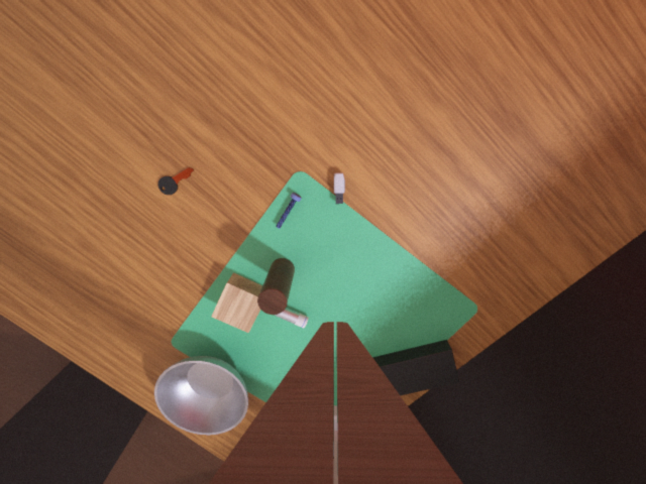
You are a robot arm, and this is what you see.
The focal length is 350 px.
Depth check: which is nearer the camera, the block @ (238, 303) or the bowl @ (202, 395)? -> Looks like the block.
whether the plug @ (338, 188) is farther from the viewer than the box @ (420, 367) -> no
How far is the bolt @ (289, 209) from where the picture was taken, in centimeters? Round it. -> I'd estimate 38 cm.
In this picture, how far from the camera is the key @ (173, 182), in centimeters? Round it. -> Estimated at 38 cm.
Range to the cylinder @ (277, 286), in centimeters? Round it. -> I'd estimate 34 cm.
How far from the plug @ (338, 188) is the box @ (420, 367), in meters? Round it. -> 0.24 m
